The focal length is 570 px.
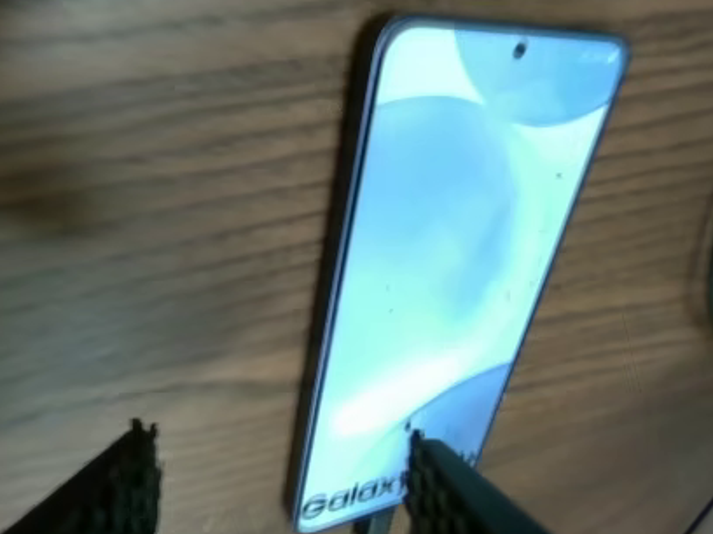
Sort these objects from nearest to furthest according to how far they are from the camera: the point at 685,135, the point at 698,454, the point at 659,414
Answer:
1. the point at 685,135
2. the point at 659,414
3. the point at 698,454

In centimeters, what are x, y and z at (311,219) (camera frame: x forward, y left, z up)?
(13.6, 1.1, 1.1)

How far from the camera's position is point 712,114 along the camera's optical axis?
0.198 m

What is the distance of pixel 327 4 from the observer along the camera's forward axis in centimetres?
11.2

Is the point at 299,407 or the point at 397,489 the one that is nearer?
the point at 299,407

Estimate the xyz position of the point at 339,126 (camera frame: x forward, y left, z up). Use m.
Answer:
(0.127, 0.004, 0.031)

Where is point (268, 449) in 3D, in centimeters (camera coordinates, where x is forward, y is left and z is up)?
(16.8, 2.7, -5.4)

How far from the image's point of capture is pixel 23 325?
0.362ft

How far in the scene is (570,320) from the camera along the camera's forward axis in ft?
0.713

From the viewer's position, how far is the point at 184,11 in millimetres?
99

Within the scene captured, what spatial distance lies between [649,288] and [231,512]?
177 mm

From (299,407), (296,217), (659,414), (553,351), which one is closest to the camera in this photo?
(296,217)

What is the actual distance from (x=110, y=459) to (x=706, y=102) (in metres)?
0.203

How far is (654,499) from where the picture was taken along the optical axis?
1.229 feet

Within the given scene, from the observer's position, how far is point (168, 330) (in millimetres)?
130

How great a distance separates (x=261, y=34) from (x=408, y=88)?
3.3 cm

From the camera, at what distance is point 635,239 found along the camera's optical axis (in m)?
0.213

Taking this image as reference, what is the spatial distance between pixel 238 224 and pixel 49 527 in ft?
0.255

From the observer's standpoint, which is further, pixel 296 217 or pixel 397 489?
pixel 397 489

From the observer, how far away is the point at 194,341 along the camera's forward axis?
0.443 ft

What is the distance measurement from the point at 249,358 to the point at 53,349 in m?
0.048

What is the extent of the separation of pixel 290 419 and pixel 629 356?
0.531 ft

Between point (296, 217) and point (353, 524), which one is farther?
point (353, 524)
